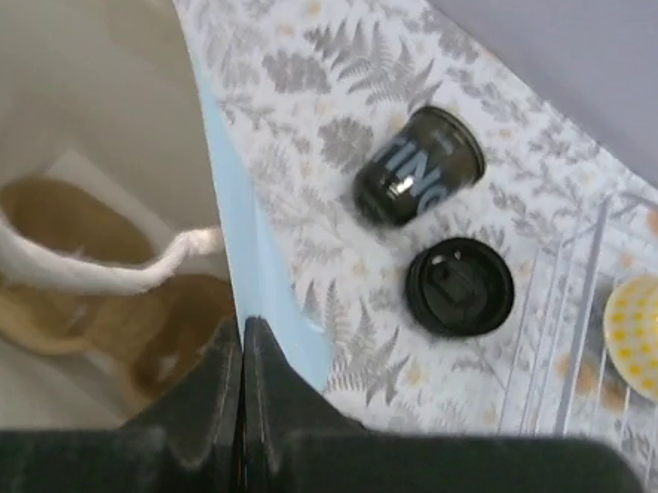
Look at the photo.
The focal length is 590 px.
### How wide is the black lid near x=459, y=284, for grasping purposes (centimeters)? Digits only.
9.3

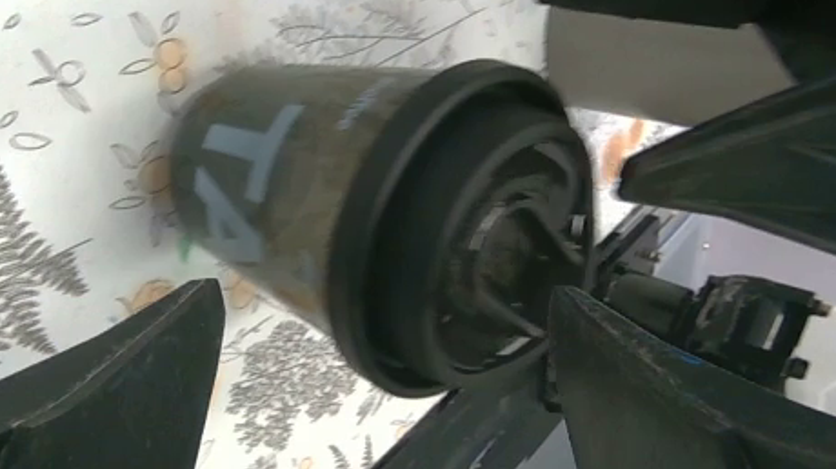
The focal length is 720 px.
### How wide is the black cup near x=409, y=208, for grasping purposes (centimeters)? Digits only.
7.9

